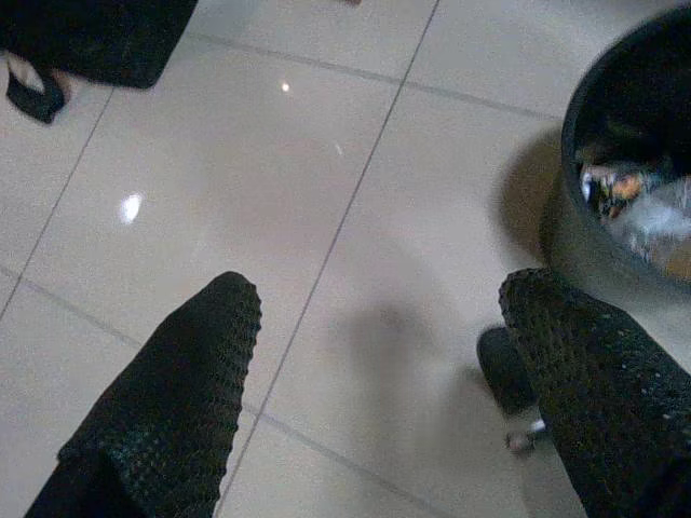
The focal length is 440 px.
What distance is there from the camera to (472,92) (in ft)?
2.15

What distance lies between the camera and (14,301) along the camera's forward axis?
0.82m

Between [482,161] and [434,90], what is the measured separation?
14.0cm

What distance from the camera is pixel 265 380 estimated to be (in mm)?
645

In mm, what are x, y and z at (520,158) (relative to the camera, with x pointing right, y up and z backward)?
(242, 140, -610)

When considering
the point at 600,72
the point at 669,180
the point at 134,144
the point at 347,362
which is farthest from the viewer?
the point at 134,144

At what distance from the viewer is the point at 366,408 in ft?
2.00

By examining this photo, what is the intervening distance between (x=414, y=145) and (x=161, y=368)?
0.64 meters

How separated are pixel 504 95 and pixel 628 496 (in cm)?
66.8

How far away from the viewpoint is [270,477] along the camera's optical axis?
619 mm

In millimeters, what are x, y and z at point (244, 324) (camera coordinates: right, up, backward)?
(-21, -14, -88)

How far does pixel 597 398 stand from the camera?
68 mm

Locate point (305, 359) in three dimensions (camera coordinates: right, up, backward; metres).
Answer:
(-0.065, -0.151, -0.642)

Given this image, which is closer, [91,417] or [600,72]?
[91,417]

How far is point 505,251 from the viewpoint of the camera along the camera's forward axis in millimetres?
600

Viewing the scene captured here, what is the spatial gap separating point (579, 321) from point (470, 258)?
55.5cm

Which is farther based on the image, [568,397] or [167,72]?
[167,72]

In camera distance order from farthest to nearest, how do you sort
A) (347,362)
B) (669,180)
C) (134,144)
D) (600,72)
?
(134,144), (347,362), (669,180), (600,72)

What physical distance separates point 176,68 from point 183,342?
906mm

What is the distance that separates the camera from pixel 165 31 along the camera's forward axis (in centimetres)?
78.4

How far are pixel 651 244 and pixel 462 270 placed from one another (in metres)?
0.22

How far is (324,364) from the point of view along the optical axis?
634 millimetres

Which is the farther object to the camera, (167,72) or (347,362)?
(167,72)
